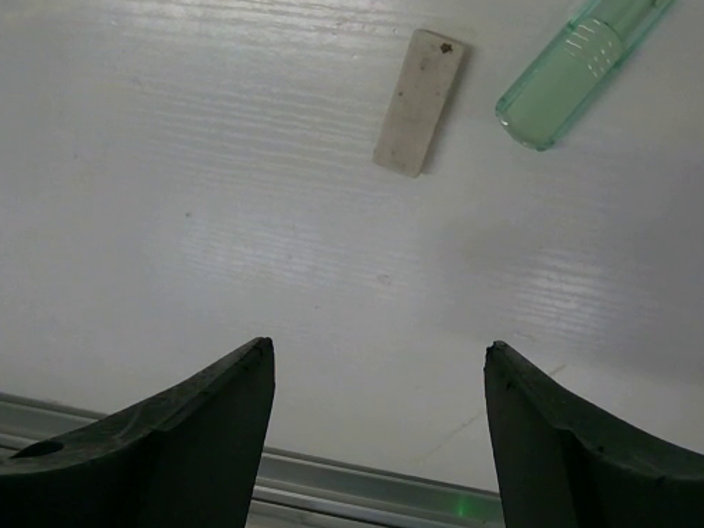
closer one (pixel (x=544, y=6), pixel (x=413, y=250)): pixel (x=544, y=6)
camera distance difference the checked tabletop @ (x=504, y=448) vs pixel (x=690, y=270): not in the image
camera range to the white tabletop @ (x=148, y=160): 26.8cm
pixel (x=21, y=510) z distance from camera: 5.4cm
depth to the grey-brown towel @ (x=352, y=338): not found
